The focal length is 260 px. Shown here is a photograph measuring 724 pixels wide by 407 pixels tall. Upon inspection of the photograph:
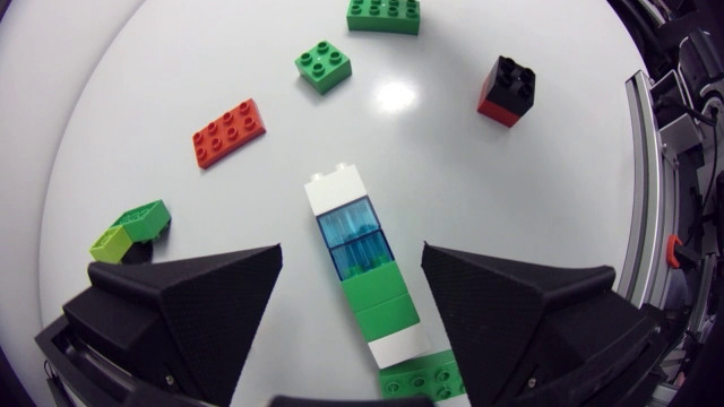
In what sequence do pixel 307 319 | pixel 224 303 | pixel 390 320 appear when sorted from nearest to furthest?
1. pixel 224 303
2. pixel 390 320
3. pixel 307 319

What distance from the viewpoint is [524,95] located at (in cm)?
13.4

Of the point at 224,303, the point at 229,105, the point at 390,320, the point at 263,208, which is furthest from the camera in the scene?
the point at 229,105

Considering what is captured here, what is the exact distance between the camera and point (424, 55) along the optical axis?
0.19 metres

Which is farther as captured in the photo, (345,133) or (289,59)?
(289,59)

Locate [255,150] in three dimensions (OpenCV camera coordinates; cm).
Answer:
(-7.3, -2.6, 18.7)

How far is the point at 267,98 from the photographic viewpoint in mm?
197

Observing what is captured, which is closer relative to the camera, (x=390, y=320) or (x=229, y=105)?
(x=390, y=320)

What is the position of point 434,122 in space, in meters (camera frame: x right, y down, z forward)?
(0.062, -0.045, 0.177)

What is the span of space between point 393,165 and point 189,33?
30.4 centimetres

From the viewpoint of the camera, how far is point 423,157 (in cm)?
17.2

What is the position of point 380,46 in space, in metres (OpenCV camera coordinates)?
(0.026, -0.117, 0.197)

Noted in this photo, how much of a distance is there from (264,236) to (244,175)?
4.9 cm

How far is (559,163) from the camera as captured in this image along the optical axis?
0.519 feet

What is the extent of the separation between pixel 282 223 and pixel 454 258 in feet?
0.40

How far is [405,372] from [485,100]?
0.19 m

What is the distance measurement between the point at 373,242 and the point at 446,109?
0.376 ft

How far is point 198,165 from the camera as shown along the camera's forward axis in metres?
0.18

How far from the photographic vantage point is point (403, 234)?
0.16m

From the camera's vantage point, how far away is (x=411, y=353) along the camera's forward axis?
117mm

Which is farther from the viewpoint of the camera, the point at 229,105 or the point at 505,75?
the point at 229,105

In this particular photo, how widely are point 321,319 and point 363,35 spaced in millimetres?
230

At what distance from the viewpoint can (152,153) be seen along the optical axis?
20.3 cm
